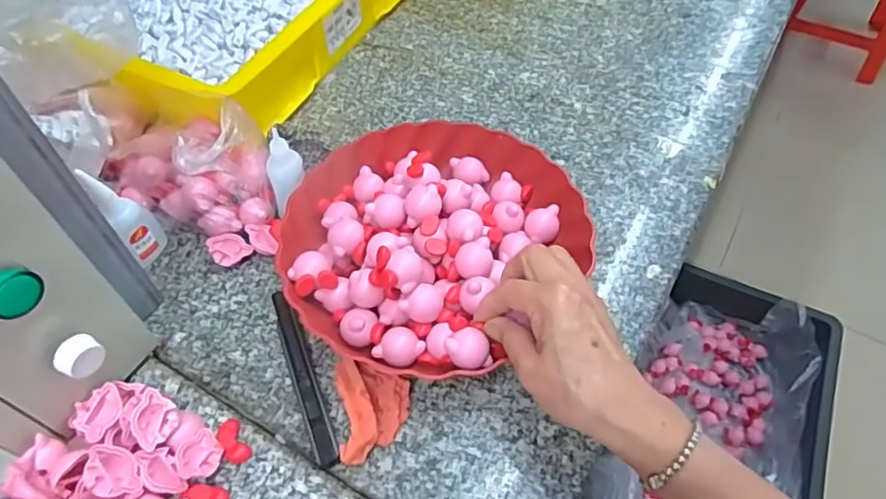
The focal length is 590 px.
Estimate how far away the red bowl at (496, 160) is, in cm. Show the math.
Edges: (275, 254), (595, 254)
True size parallel to the image plane ≈ 26.0 cm
Size in pixels = 595 - 275 = 320 px
Depth = focal length · true size / size in pixels = 590 · 26.0 / 320 = 47.9 cm
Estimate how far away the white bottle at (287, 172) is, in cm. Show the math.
Edges: (272, 128), (283, 214)
True size parallel to the image plane ≈ 7.3 cm
Size in pixels = √((283 - 272)² + (214 - 128)²) = 87 px
Depth = focal length · true size / size in pixels = 590 · 7.3 / 87 = 49.5 cm
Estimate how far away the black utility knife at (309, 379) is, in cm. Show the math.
Edges: (280, 291), (330, 468)
True size parallel to the image plane ≈ 13.5 cm
Size in pixels = √((330 - 280)² + (468 - 291)²) = 184 px
Depth = focal length · true size / size in pixels = 590 · 13.5 / 184 = 43.3 cm
